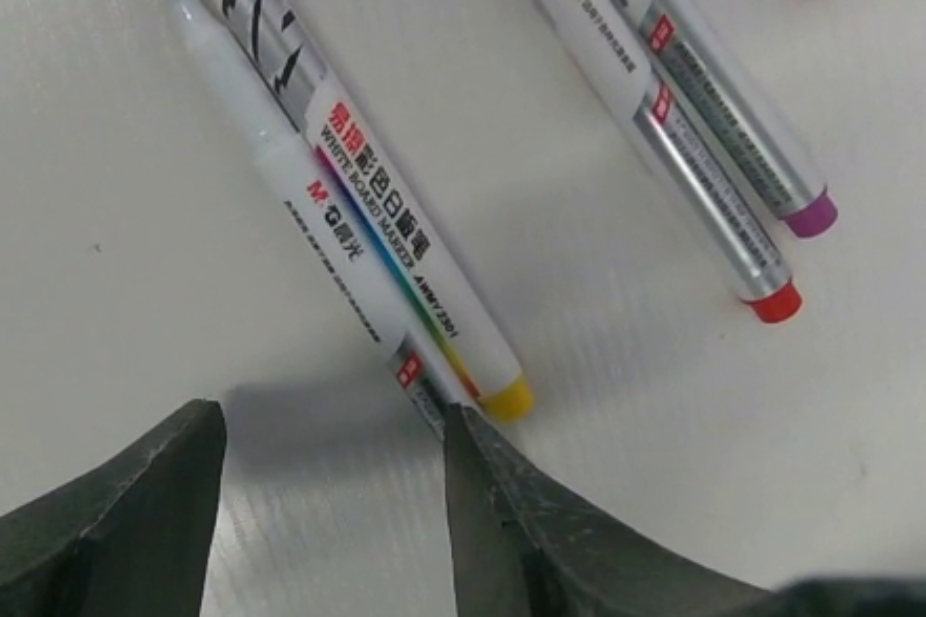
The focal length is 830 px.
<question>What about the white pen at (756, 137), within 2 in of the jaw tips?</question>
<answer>No</answer>
